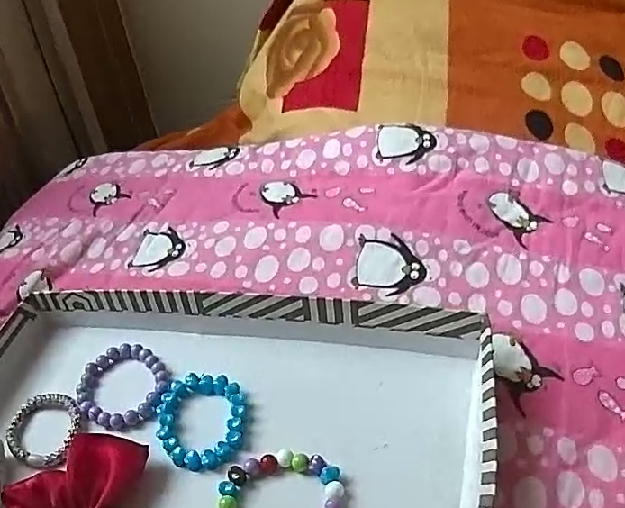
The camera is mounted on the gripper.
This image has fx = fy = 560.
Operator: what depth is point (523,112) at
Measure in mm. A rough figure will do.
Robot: ~490 millimeters
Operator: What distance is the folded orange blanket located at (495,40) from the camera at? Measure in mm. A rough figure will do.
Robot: ~524 millimeters
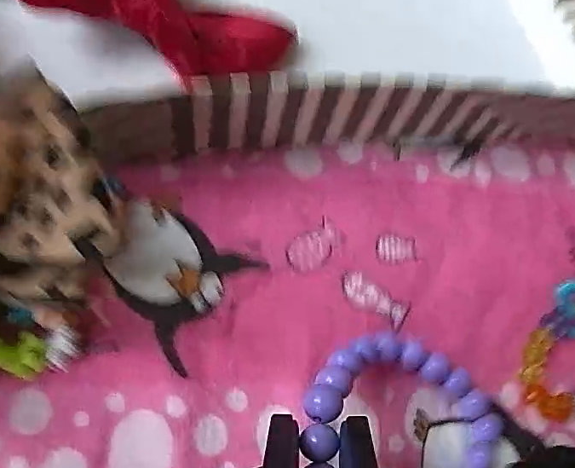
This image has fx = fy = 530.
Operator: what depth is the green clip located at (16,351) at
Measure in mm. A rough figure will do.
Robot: ~135 millimeters
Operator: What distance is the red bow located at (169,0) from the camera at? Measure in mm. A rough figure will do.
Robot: ~183 millimeters
